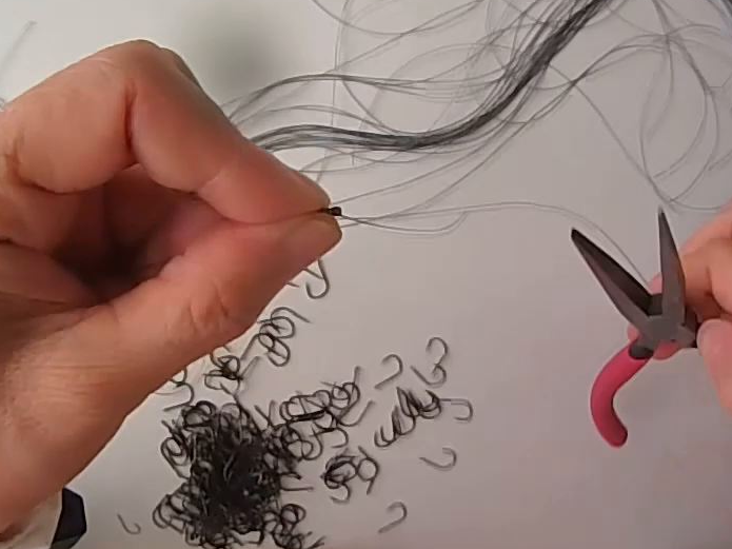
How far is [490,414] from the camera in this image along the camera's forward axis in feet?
0.870

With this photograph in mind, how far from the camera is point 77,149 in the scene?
0.089 meters

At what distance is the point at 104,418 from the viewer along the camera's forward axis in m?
0.104

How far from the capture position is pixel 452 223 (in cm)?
26.4

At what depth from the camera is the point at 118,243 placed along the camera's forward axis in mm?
122

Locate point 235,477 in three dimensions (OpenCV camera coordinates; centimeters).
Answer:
(-5.1, 8.1, 24.8)

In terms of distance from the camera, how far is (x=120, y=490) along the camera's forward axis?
24.6 cm

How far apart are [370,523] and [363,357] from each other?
0.071 m

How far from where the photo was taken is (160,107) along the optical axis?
92mm

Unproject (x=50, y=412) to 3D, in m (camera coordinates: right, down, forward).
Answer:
(-0.054, 0.024, 0.100)

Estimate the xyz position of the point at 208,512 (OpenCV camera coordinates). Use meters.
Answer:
(-0.062, 0.097, 0.247)

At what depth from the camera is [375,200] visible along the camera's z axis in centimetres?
25.8

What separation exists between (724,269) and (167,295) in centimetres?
15.5

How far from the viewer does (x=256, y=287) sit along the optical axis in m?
0.110

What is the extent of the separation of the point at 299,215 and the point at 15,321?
52 millimetres

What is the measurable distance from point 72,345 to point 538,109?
8.83 inches
